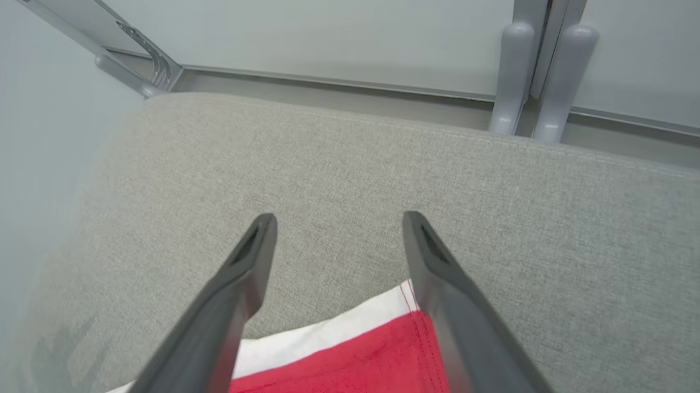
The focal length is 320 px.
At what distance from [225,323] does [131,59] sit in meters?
1.205

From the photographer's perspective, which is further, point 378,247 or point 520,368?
point 378,247

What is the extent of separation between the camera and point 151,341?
0.276 meters

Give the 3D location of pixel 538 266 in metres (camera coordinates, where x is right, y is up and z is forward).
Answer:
(0.125, -0.046, 0.217)

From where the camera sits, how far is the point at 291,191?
0.965 ft

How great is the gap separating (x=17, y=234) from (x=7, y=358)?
26.31 inches

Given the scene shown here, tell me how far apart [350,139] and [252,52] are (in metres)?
0.524

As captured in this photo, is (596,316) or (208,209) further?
(208,209)

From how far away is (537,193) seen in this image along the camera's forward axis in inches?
9.30

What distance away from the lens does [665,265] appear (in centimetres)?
20.0

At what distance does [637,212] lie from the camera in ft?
0.689

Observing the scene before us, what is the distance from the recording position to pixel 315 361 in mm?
228

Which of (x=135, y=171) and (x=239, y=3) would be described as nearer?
(x=135, y=171)

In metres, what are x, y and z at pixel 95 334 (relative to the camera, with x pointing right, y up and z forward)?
(-0.263, -0.143, 0.302)

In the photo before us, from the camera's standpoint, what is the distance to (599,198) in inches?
8.50

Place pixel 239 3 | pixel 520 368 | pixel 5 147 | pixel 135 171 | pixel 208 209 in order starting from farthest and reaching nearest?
1. pixel 5 147
2. pixel 239 3
3. pixel 135 171
4. pixel 208 209
5. pixel 520 368

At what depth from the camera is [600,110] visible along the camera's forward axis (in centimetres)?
48.4

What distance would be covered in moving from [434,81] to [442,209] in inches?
15.37

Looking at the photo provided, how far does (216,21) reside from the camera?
0.629 meters

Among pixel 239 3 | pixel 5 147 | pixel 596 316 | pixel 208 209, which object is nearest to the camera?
pixel 596 316

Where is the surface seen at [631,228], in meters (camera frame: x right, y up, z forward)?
(0.181, -0.021, 0.211)

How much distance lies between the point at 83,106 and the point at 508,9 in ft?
3.535

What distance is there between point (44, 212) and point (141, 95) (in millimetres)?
457
